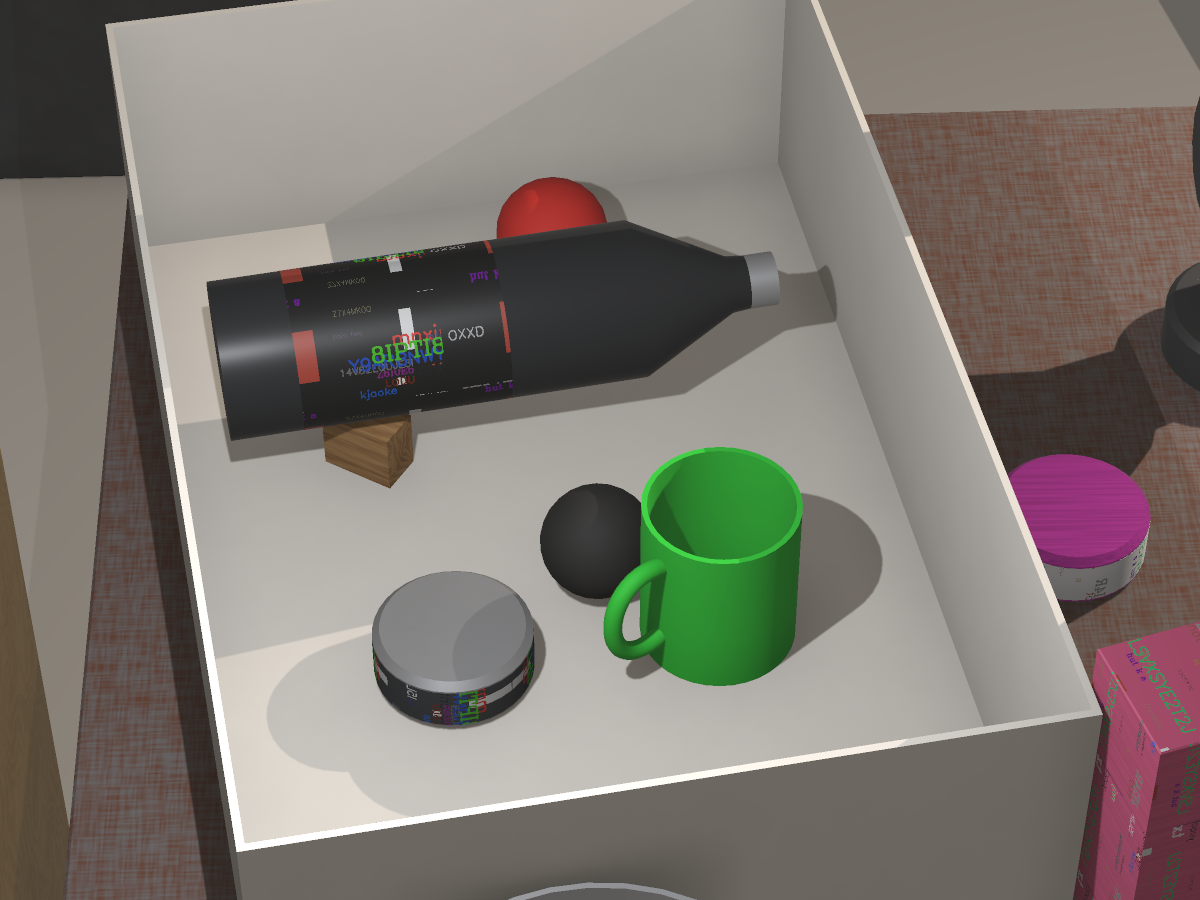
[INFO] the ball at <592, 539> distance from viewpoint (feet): 6
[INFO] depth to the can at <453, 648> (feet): 6
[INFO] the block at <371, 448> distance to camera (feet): 6
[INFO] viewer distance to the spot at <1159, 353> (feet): 6
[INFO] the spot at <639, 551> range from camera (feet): 6
